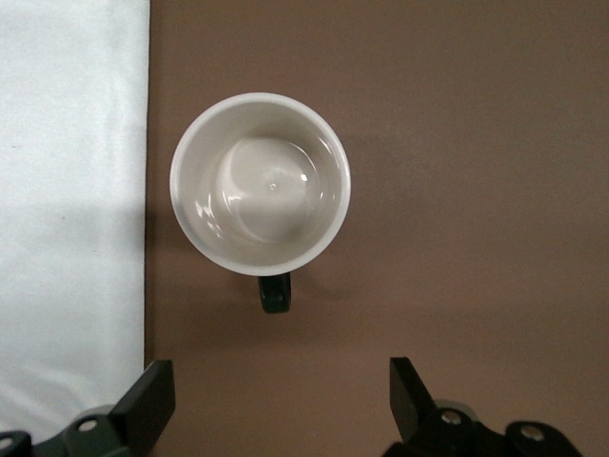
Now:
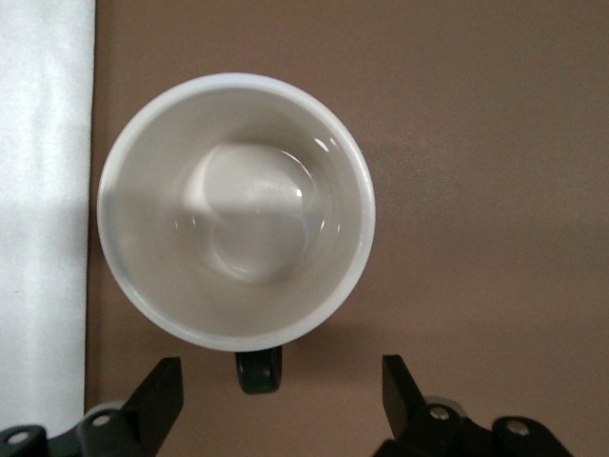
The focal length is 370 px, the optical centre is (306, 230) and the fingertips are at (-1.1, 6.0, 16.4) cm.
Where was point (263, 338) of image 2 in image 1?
[275, 268]
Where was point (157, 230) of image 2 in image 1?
[200, 205]
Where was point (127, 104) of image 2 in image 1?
[173, 104]
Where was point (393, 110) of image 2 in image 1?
[375, 109]
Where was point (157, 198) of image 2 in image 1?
[200, 178]
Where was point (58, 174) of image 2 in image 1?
[125, 163]
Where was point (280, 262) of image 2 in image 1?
[289, 226]
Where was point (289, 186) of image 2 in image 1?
[296, 169]
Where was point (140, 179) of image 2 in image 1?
[189, 170]
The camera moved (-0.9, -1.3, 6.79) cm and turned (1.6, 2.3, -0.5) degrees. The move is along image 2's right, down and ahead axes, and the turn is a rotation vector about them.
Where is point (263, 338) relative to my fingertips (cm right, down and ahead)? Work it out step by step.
Same point in image 1: (275, 268)
Lens distortion: small
Without the rotation = (275, 268) rotated by (-1.6, -2.3, 0.5) degrees = (259, 278)
Parallax in y = 278 - 338 = -60 px
Pixels from centre = 278 - 230 = 48 px
Depth = (focal length * move down - pixels from centre * move ahead) / parallax = (370 * (-1.3) - 48 * 6.79) / (-60) = (-481 - 325.92) / (-60) = -806.92 / (-60) = 13.4 cm
Right of the camera = (x - centre x) * depth / focal length = (263 - 306) * 13.4 / 370 = -1.6 cm
Down from the camera = (y - centre y) * depth / focal length = (338 - 230) * 13.4 / 370 = 3.9 cm
Offset = (right, down, depth) - fingertips = (-1.6, 3.9, 13.4) - (-1.1, 6.0, 16.4) = (-0.5, -2.1, -3.0) cm
Between the fingers? no
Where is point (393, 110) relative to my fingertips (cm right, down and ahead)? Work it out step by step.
Same point in image 1: (375, 109)
Lens distortion: small
Without the rotation = (375, 109) rotated by (-1.6, -2.3, 0.5) degrees = (360, 122)
Parallax in x = 360 - 393 = -33 px
Pixels from centre = 360 - 306 = 54 px
Depth = (focal length * move right - pixels from centre * move ahead) / parallax = (370 * (-0.9) - 54 * 6.79) / (-33) = (-333 - 366.66) / (-33) = -699.66 / (-33) = 21.2 cm
Right of the camera = (x - centre x) * depth / focal length = (393 - 306) * 21.2 / 370 = 5.0 cm
Down from the camera = (y - centre y) * depth / focal length = (110 - 230) * 21.2 / 370 = -6.9 cm
Offset = (right, down, depth) - fingertips = (5.0, -6.9, 21.2) - (-1.1, 6.0, 16.4) = (6.1, -12.9, 4.8) cm
Between the fingers? no
